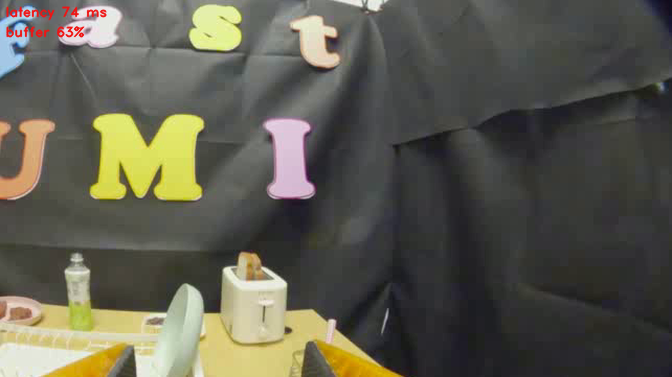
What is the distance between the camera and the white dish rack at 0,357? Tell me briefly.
Maybe 29.3 centimetres.
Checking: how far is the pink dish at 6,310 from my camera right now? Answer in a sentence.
The pink dish at 6,310 sits about 48.4 centimetres away.
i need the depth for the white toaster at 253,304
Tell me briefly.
Roughly 67.5 centimetres.
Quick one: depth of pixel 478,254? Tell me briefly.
About 84.3 centimetres.
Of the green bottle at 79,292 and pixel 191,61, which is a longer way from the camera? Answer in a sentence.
I'd go with pixel 191,61.
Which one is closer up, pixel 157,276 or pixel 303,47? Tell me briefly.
Going with pixel 157,276.
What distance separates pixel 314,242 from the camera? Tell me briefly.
Roughly 110.1 centimetres from the viewpoint.
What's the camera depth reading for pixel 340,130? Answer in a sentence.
That's 118.0 centimetres.
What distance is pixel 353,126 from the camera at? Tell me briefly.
120.5 centimetres from the camera.
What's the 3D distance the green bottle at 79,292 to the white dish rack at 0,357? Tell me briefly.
roughly 28.8 centimetres
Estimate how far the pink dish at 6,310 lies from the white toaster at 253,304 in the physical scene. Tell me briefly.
Estimated: 66.4 centimetres.
